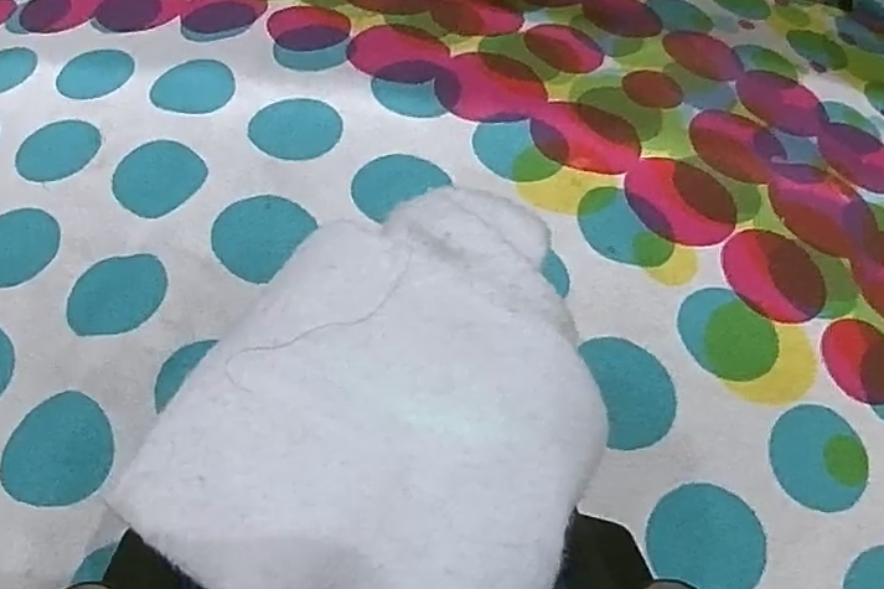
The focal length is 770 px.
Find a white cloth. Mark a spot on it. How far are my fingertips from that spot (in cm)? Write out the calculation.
Where the fingertips would meet: pixel (381, 473), depth ≈ 12.9 cm
White cloth: pixel (367, 470), depth ≈ 8.4 cm
Forward = object depth − fingertip depth = 8.4 − 12.9 = -4.5 cm
Right of the fingertips ≈ -0.2 cm
Down from the fingertips ≈ -1.3 cm
Straight-line distance = √(forward² + right² + down²) = √((-4.5)² + (-0.2)² + (-1.3)²) = 4.7 cm
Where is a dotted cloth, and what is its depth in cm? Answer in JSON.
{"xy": [106, 134], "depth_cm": 19.4}
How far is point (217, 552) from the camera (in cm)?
8.0
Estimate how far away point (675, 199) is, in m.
0.179
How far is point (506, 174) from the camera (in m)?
0.184
